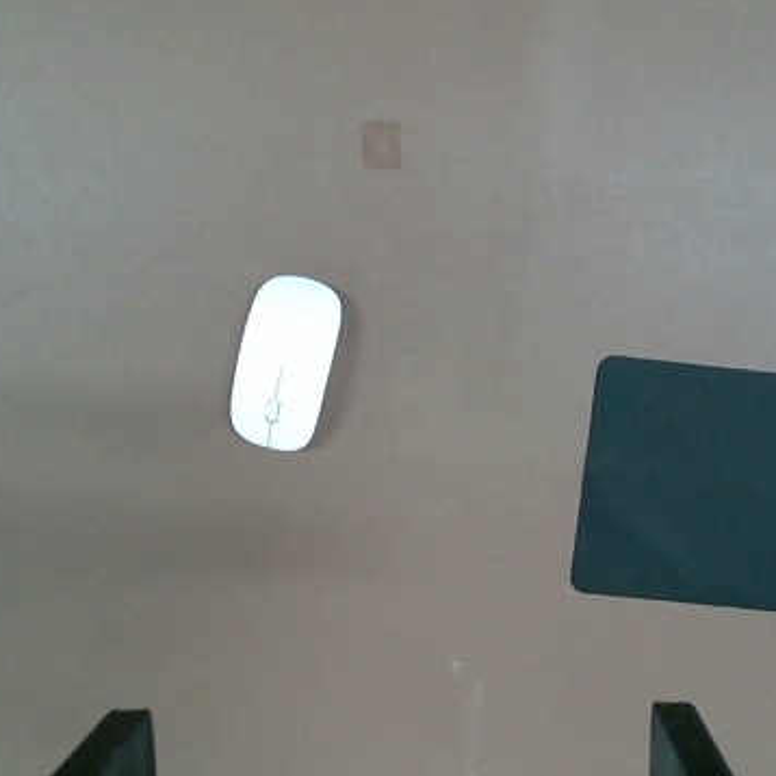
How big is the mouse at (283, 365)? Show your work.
Real size ≈ 11.1 cm
Edge pixels: (265, 448), (303, 279)
Size in pixels = √((303 - 265)² + (448 - 279)²) = 173 px
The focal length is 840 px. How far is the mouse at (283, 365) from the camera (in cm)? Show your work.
Distance = focal length × real size / size in pixels = 840 × 11.1 / 173 = 53.9 cm
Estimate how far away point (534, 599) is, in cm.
57.3
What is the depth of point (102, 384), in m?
0.551
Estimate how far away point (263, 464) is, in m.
0.559
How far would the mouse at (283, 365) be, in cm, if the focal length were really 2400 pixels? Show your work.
Distance = focal length × real size / size in pixels = 2400 × 11.1 / 173 = 154.0 cm
